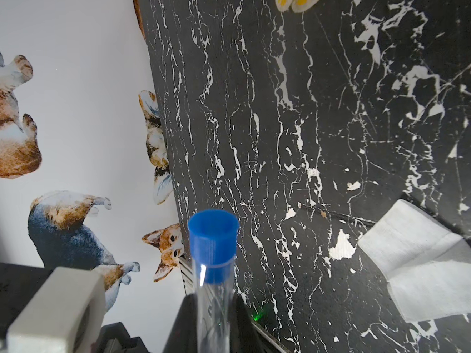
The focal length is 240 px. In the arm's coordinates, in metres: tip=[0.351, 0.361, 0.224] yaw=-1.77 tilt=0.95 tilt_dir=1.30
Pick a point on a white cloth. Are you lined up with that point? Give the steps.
White cloth: at (440, 281)
Where the gripper would land if it went straight down: (415, 176)
Offset right in the picture ≈ 0.040 m
Offset up in the picture ≈ -0.067 m
Picture right, in the arm's axes = (cos(yaw), sin(yaw)) = (cos(-1.77), sin(-1.77)) = (-0.198, -0.980)
Picture up, in the arm's axes = (-sin(yaw), cos(yaw)) = (0.980, -0.198)
Move = offset right * picture right + offset up * picture up = 0.040 * (-0.198, -0.980) + (-0.067) * (0.980, -0.198) = (-0.074, -0.026) m
New position = tip + move = (0.351, 0.361) + (-0.074, -0.026) = (0.277, 0.335) m
Distance to move = sqrt((-0.074)^2 + (-0.026)^2) = 0.078 m
Lined up (within 0.02 m)? 0.078 >= 0.02, so no
